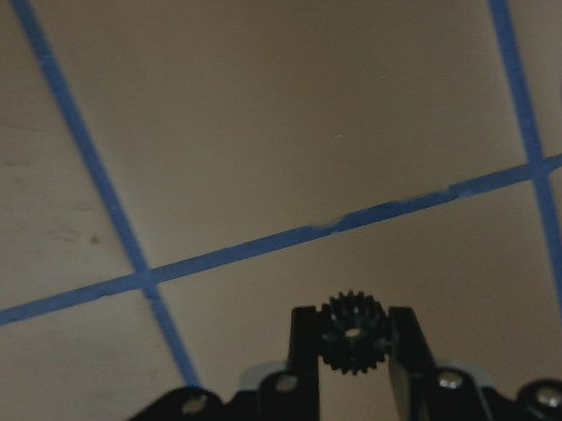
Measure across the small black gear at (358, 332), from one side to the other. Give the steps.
Real span ≈ 1.8 cm
Opposite edges: (321, 332), (387, 332)
Span in pixels = 387 - 321 = 66 px
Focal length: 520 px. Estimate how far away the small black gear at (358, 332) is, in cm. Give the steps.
Depth = focal length × real span / span in pixels = 520 × 1.8 / 66 = 14.2 cm
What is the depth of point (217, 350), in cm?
32.2
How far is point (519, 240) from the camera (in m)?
0.304
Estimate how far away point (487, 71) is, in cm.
27.8
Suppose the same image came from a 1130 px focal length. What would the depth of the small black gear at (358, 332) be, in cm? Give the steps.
Depth = focal length × real span / span in pixels = 1130 × 1.8 / 66 = 30.8 cm
